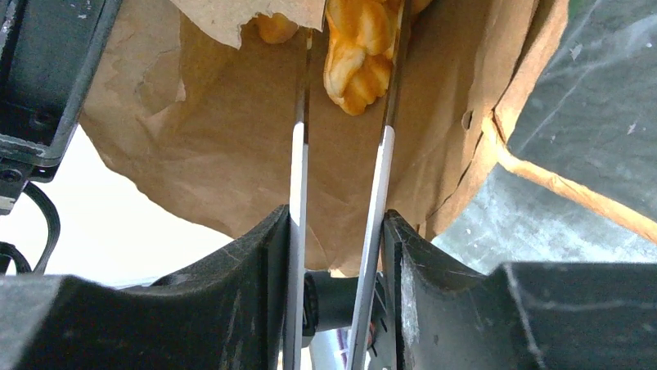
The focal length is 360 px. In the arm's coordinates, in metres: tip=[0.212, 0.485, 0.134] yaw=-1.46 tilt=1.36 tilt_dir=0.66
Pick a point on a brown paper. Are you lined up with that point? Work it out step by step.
Brown paper: at (189, 115)
Going straight down, the gripper lands at: (547, 215)
Error right in the image ≈ -0.071 m
Error up in the image ≈ 0.055 m
Image right, in the arm's axes = (cos(yaw), sin(yaw)) = (cos(-1.46), sin(-1.46)) = (0.111, -0.994)
Image up, in the arm's axes = (-sin(yaw), cos(yaw)) = (0.994, 0.111)
Move = error right × image right + error up × image up = -0.071 × (0.111, -0.994) + 0.055 × (0.994, 0.111) = (0.047, 0.077) m
Target = tip + move = (0.212, 0.485) + (0.047, 0.077) = (0.259, 0.562) m
Length of the move = √(0.047² + 0.077²) = 0.090 m
Lined up (within 0.02 m)? 0.090 ≥ 0.02, so no
